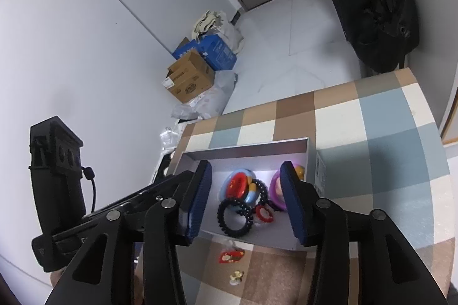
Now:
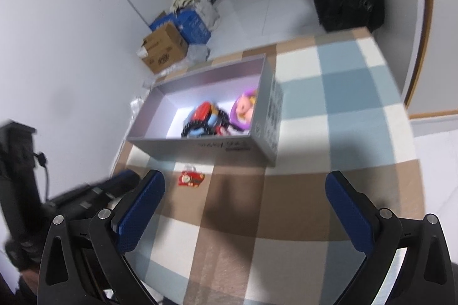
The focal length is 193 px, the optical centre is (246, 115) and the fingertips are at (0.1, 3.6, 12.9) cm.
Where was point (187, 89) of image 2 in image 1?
[220, 158]
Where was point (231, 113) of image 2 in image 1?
[270, 189]
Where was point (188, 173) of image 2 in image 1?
[229, 252]
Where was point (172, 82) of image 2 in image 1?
[203, 152]
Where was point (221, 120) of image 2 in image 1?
[260, 196]
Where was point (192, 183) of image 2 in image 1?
[232, 260]
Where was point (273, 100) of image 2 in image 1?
[317, 187]
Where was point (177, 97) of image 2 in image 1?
[210, 163]
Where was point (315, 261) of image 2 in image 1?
out of view
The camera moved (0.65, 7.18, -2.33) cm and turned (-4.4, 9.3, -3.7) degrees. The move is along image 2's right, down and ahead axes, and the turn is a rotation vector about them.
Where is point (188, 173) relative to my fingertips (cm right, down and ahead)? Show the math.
In image 1: (229, 252)
Lens distortion: too large to triangulate
Depth by eye ≈ 20.2 cm
Right of the camera ≈ -6.4 cm
Down from the camera ≈ 6.4 cm
Offset = (right, down, depth) − fingertips = (-6.4, 6.4, 20.2) − (0.1, 3.6, 12.9) = (-6.5, 2.8, 7.3) cm
Between the fingers? no
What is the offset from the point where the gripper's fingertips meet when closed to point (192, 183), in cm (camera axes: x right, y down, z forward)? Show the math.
In image 1: (232, 260)
Lens distortion: too large to triangulate
Depth by eye ≈ 20.3 cm
Right of the camera ≈ -6.1 cm
Down from the camera ≈ 7.6 cm
Offset = (right, down, depth) − fingertips = (-6.1, 7.6, 20.3) − (0.1, 3.6, 12.9) = (-6.2, 4.0, 7.4) cm
Between the fingers? no
